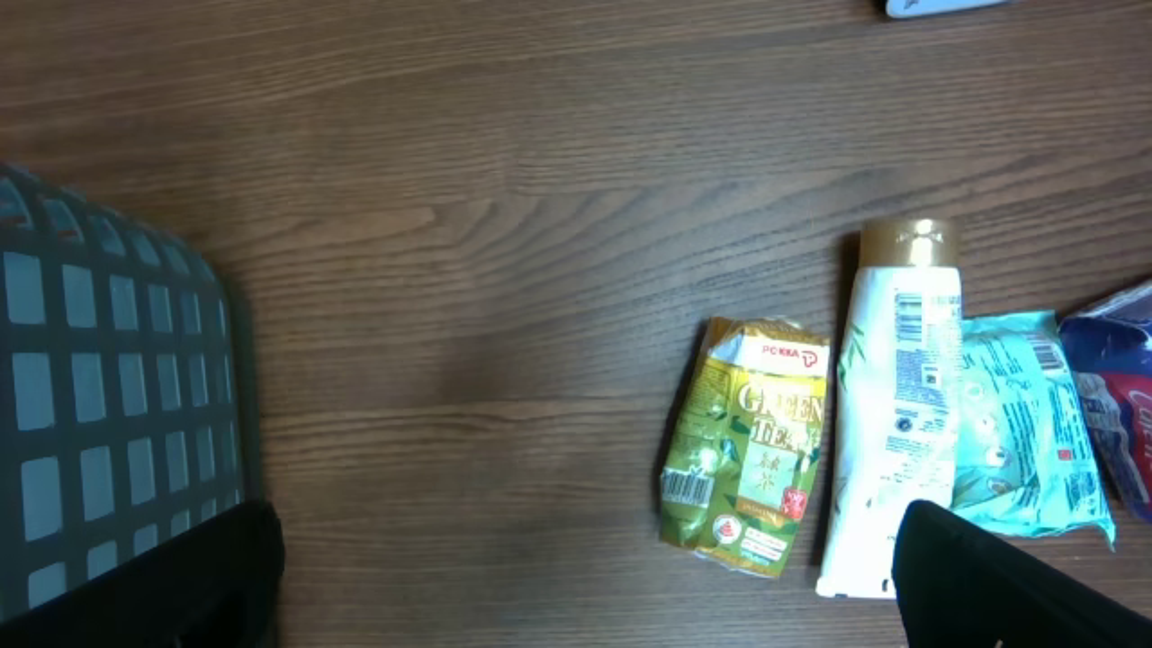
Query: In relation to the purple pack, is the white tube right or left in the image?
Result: left
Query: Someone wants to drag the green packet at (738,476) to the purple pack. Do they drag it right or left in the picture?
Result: right
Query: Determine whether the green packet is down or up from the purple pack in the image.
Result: down
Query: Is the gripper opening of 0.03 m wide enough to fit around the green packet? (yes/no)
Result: No
